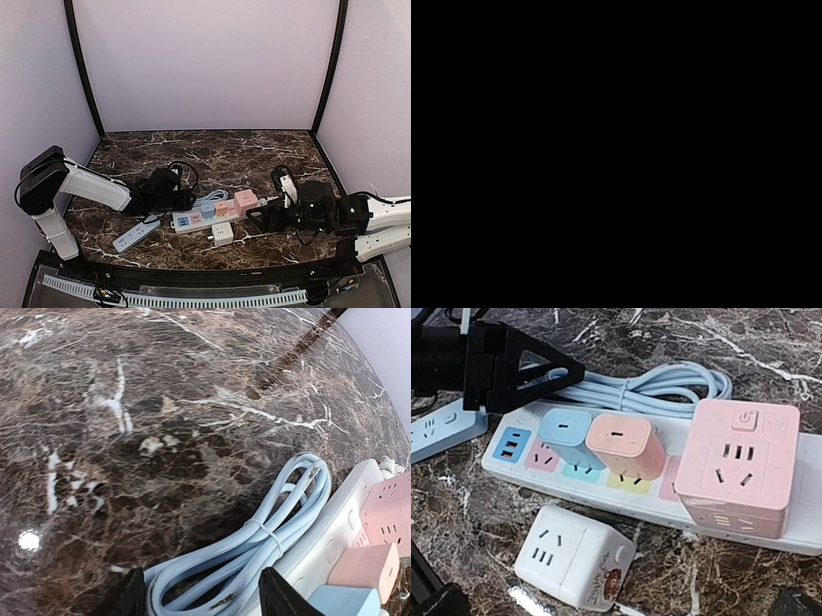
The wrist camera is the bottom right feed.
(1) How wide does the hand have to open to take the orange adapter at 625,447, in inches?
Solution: The orange adapter at 625,447 measures 2.1 in across.
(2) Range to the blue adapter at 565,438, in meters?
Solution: The camera sees the blue adapter at 565,438 at a depth of 0.239 m.
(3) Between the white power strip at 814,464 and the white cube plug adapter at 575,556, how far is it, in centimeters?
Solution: From the white cube plug adapter at 575,556 to the white power strip at 814,464 it is 16.2 cm.
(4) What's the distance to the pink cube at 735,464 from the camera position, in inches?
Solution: The range from the camera to the pink cube at 735,464 is 6.8 in.
